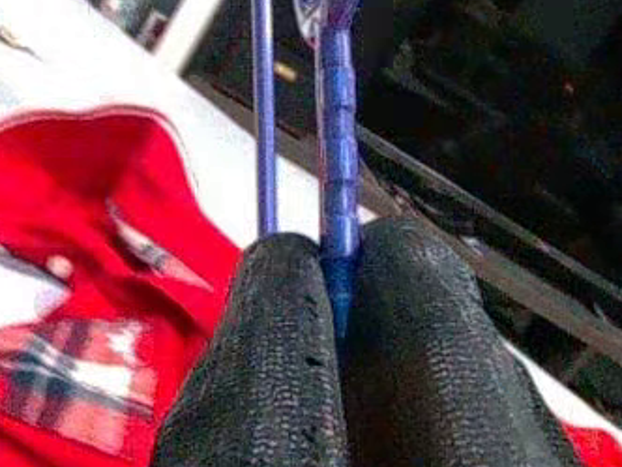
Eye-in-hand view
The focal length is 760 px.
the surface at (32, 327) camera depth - 32.8 cm
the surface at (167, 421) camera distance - 6.7 cm
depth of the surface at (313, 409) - 6.4 cm
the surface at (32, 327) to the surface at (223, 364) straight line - 28.4 cm
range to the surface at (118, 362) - 32.8 cm
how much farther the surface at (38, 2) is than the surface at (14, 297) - 54.7 cm
